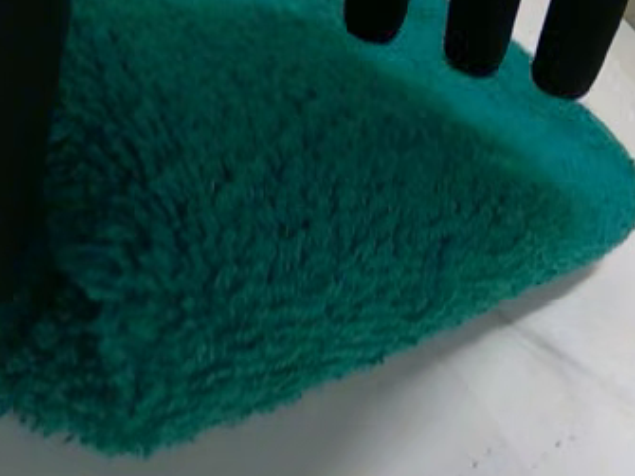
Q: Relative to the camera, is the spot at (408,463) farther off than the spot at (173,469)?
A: Yes.
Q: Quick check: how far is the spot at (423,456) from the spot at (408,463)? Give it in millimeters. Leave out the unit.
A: 5
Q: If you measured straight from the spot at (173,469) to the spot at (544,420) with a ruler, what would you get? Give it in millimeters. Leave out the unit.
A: 98
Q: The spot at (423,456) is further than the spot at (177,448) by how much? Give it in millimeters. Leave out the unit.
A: 27
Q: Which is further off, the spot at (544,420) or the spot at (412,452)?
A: spot at (544,420)
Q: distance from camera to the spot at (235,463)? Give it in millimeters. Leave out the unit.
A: 120
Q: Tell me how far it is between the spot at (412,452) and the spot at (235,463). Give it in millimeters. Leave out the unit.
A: 40
